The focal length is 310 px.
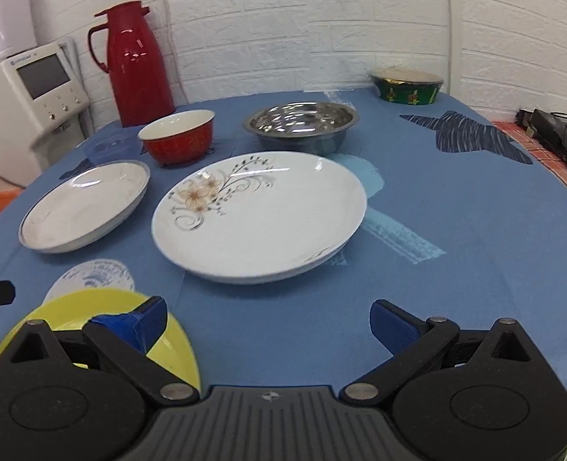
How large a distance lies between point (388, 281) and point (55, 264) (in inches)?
12.24

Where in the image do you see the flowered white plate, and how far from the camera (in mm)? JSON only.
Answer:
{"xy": [258, 211], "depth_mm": 288}

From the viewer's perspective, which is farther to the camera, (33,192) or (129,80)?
(129,80)

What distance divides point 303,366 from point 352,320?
0.148 feet

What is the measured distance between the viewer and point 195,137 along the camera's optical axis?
0.370 m

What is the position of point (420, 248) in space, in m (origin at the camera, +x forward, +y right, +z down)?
(0.234, 0.109, 0.015)

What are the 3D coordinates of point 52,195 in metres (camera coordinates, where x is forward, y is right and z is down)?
(0.331, -0.302, -0.044)

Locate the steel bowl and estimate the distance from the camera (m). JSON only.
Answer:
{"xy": [301, 125], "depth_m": 0.411}

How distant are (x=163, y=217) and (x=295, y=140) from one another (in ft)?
0.538

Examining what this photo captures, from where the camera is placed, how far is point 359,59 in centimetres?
63.5

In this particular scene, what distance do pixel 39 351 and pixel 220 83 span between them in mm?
736

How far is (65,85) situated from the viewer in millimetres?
596

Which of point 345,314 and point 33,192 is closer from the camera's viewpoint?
point 345,314

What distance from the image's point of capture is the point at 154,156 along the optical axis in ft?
1.250

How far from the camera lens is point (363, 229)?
0.856ft

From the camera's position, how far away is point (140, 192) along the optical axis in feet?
0.951

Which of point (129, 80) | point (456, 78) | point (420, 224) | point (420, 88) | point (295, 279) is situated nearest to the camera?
point (295, 279)

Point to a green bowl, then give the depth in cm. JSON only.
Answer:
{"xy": [408, 86], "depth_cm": 51.9}

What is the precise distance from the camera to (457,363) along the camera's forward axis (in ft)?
0.264

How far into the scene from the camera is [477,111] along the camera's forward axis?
673 millimetres
